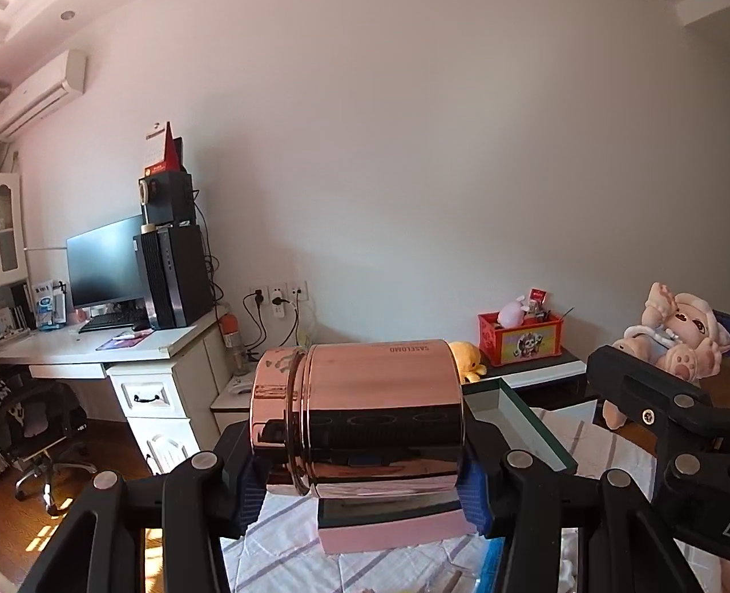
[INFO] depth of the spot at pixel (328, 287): 5 ft
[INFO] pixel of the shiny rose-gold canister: (378, 416)
